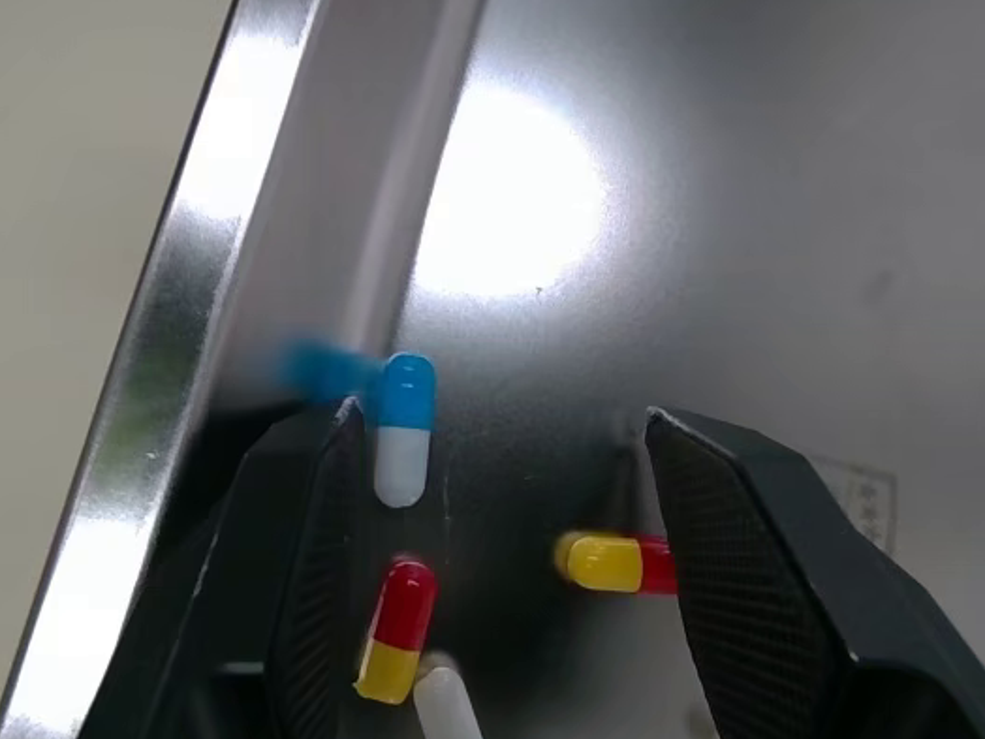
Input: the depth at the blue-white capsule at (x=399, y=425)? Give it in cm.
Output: ~10.1 cm
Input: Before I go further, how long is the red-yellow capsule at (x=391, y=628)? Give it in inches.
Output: ~0.8 in
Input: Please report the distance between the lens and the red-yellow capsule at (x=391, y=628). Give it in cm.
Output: ~9.7 cm
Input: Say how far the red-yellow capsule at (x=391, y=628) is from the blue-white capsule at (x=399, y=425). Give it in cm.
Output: ~2.7 cm
